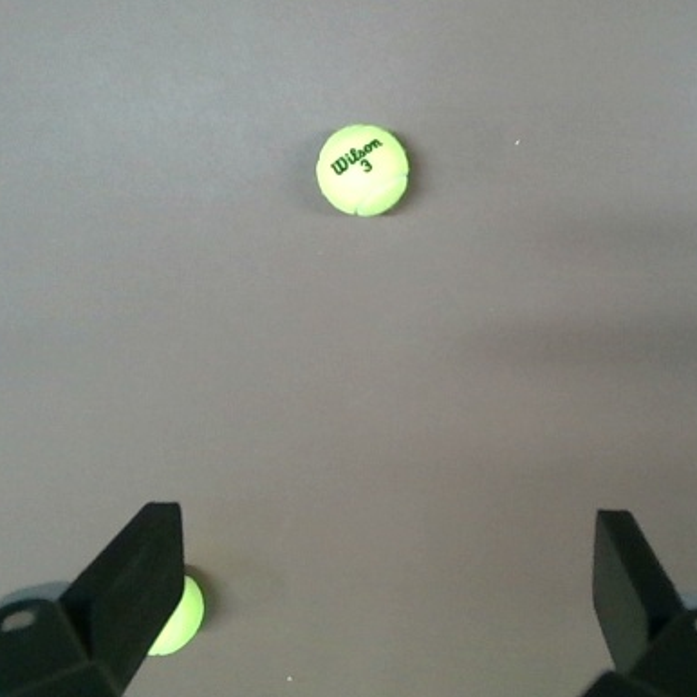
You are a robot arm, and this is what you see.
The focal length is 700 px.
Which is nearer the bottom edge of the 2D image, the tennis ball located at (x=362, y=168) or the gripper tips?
the gripper tips
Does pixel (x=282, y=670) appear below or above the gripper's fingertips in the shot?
below
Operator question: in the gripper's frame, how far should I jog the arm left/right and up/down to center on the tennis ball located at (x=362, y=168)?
left 4.1cm, then up 11.4cm
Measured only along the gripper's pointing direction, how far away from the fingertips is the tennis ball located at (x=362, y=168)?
approximately 34.8cm
